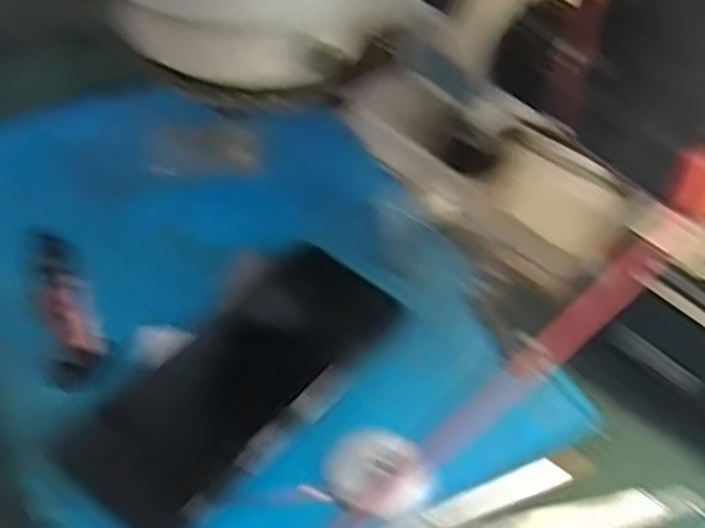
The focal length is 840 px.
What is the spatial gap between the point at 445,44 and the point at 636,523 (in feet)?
0.78

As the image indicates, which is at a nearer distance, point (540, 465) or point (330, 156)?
point (540, 465)

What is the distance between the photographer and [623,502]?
1.226 ft

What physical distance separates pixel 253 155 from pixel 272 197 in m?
0.03

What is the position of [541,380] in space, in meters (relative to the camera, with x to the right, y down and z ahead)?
(0.095, 0.059, 0.415)

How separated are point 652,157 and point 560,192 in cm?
17.2

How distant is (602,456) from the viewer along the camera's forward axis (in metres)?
0.39

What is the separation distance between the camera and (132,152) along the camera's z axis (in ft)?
1.67

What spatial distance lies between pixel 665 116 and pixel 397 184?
22.9 centimetres

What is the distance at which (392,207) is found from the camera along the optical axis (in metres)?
0.50

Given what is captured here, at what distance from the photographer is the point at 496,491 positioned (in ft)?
1.22

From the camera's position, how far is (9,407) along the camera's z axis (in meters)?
0.40

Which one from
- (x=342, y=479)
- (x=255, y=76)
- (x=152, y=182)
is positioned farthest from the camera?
(x=152, y=182)

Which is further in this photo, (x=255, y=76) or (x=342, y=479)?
(x=342, y=479)

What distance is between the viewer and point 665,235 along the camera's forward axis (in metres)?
0.37

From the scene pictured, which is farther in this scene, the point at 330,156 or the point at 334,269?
the point at 330,156

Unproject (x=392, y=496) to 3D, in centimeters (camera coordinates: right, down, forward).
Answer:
(1.8, 10.3, 36.8)

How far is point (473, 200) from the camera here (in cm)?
50.2

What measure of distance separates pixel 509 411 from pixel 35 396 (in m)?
0.22

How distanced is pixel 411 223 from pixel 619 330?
142 millimetres

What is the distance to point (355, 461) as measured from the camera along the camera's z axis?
1.238 feet

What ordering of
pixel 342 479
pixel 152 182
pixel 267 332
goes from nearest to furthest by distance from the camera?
1. pixel 342 479
2. pixel 267 332
3. pixel 152 182

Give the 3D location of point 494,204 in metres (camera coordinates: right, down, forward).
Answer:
(0.085, -0.036, 0.499)
